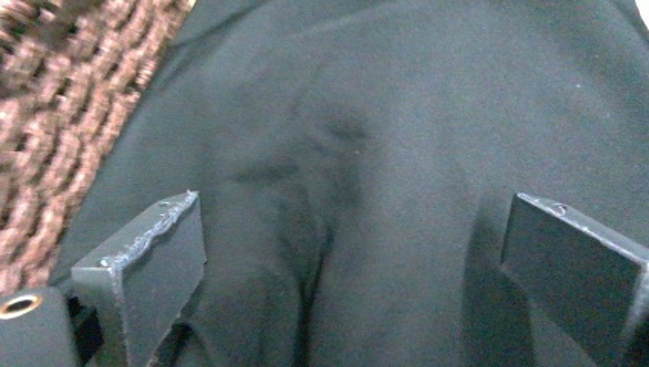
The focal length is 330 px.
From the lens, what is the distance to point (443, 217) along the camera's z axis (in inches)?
4.08

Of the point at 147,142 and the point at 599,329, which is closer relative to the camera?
the point at 599,329

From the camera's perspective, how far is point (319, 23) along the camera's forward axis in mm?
136

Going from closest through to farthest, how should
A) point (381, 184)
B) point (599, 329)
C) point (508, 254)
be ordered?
point (599, 329) < point (508, 254) < point (381, 184)

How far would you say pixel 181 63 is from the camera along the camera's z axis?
0.136 m

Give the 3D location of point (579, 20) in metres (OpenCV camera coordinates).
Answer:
(0.095, -0.061, 0.123)

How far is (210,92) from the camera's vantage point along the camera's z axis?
4.90 inches

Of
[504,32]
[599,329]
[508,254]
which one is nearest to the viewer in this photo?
[599,329]

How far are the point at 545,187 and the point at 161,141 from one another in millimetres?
136

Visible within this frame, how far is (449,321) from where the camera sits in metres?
0.096

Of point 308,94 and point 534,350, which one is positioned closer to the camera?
point 534,350

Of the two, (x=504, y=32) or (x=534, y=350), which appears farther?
(x=504, y=32)

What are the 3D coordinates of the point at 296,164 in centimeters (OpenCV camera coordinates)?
(-1.0, -0.7, 11.9)

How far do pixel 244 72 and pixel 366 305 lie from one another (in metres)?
0.093

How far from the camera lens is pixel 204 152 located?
12.6cm

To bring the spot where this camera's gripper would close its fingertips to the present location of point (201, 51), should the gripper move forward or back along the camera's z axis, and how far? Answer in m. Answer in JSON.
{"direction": "forward", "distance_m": 0.021}

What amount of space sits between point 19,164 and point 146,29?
0.278 feet

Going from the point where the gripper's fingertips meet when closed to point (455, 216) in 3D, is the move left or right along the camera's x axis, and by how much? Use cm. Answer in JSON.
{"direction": "right", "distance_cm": 3.1}

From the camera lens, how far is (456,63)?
12.3cm

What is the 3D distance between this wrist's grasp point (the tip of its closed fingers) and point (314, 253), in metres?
0.021

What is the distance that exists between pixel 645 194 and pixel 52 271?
0.666ft

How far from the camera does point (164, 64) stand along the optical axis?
0.146 m

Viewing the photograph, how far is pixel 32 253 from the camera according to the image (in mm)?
119

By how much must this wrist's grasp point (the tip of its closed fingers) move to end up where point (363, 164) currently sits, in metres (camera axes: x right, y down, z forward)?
(0.003, -0.014, -0.004)

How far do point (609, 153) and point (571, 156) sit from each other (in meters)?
0.012

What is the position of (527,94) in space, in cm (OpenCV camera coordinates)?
(7.2, -3.2, 11.7)

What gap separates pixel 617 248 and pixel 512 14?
106mm
